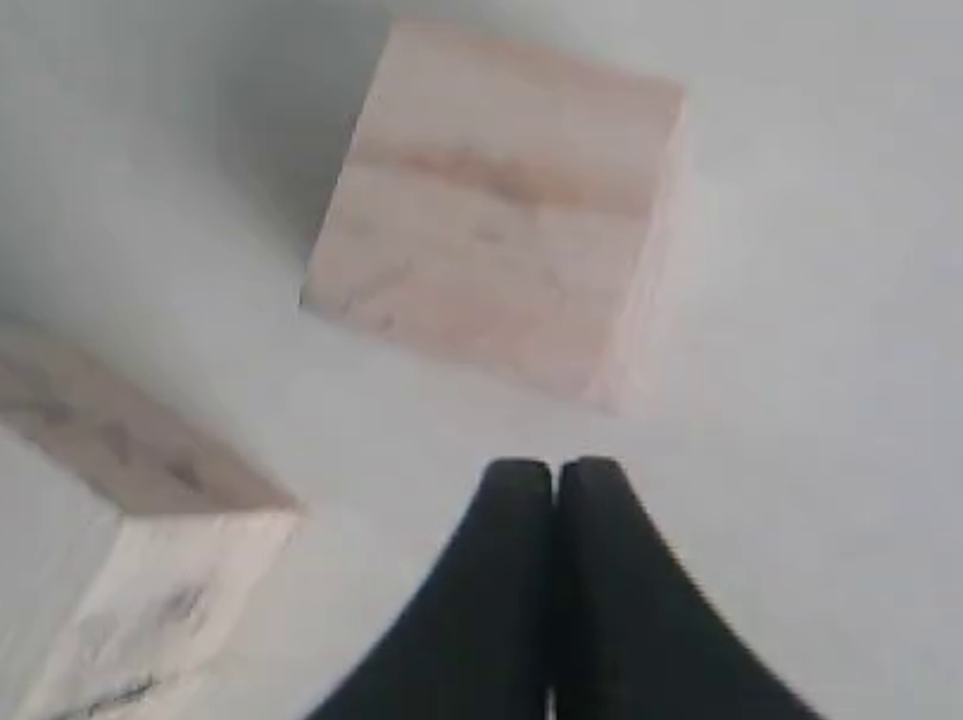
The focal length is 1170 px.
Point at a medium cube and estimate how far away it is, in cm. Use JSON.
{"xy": [498, 210], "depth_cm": 21.3}
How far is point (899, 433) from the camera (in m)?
0.253
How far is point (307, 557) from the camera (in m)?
0.272
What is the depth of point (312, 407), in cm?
27.8
